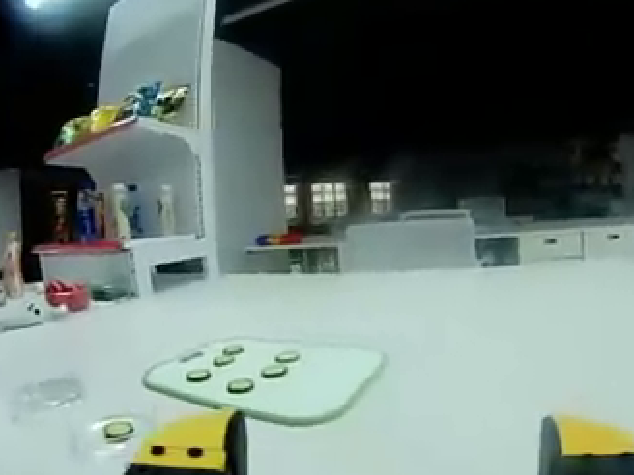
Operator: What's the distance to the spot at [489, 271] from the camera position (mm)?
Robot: 1053 mm.
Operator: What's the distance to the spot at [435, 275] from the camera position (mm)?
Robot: 1103 mm.
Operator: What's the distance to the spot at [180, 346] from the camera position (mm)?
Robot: 628 mm.
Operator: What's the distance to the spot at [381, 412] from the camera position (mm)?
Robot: 364 mm.
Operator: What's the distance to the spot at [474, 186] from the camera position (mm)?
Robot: 3771 mm.
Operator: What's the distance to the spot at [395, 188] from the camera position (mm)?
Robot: 4075 mm.
